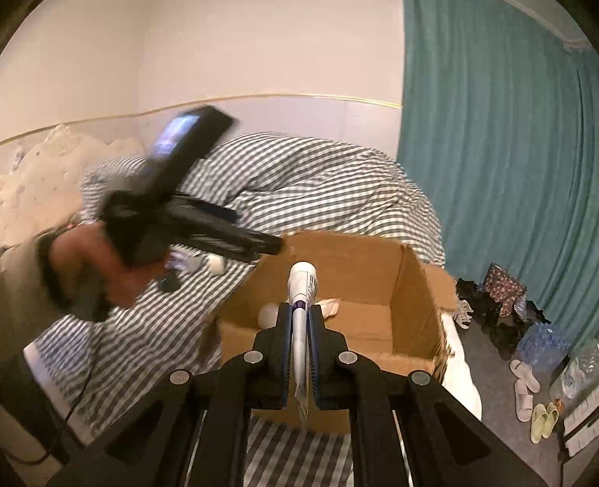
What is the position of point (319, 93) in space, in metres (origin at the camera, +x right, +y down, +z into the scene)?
(0.116, -0.867, 1.187)

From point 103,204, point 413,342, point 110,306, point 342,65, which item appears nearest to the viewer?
point 103,204

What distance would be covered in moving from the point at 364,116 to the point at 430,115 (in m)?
0.410

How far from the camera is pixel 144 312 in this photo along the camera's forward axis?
15.95 inches

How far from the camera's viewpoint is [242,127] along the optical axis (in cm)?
138.1

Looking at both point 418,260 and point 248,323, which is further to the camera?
point 418,260

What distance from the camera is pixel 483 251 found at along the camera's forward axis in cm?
136.1

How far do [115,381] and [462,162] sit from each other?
173.5 cm

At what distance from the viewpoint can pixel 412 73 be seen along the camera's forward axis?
100.4cm

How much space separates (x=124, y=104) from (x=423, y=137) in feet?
7.403

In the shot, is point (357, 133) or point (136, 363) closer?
point (136, 363)

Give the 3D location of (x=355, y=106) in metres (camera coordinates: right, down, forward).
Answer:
(0.318, -0.774, 1.170)

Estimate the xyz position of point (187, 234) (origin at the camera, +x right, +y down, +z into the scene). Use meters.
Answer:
(-0.074, -0.006, 0.147)

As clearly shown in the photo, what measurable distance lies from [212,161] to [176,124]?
45.9 cm

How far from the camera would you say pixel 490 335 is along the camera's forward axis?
105.9cm

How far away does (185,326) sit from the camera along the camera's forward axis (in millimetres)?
393

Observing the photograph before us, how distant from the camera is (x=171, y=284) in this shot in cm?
48.5

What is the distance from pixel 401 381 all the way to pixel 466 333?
4.995 feet

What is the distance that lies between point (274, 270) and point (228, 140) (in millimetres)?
428

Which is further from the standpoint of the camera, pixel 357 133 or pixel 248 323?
pixel 357 133

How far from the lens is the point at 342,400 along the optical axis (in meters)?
0.066

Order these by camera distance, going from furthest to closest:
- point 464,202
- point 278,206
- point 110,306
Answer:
1. point 464,202
2. point 278,206
3. point 110,306

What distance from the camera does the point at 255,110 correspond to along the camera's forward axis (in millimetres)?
1318
